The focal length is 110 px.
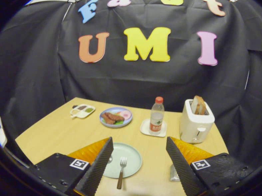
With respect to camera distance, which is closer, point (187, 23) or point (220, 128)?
point (187, 23)

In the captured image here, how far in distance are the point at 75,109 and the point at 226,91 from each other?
1166mm

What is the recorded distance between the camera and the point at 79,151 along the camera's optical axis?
3.76 inches

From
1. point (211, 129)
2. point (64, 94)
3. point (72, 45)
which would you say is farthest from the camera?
point (64, 94)

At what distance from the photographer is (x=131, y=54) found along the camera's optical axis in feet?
2.353

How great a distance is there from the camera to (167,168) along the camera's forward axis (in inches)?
11.83

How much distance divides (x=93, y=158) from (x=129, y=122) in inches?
20.61

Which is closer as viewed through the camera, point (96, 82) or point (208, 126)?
point (208, 126)

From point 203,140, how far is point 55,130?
807mm

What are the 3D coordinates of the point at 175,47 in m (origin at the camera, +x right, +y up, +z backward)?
(0.299, 0.398, -0.610)

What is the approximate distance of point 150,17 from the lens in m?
0.559

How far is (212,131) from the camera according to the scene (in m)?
0.439

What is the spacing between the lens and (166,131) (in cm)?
50.5

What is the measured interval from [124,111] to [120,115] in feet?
0.137

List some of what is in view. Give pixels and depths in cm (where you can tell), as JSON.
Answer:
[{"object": "fork", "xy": [121, 172]}, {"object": "small divided sauce dish", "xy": [82, 110], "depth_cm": 69.6}, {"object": "pale green plate", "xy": [128, 156], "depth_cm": 37.4}, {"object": "white toaster", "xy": [196, 121], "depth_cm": 36.0}, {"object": "wire cutlery holder", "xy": [173, 173]}, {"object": "water bottle", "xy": [157, 115]}]

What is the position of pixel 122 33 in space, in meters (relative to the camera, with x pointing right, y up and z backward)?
(-0.079, 0.550, -0.665)

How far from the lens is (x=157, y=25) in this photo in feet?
1.888

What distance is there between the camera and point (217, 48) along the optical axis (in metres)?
0.495
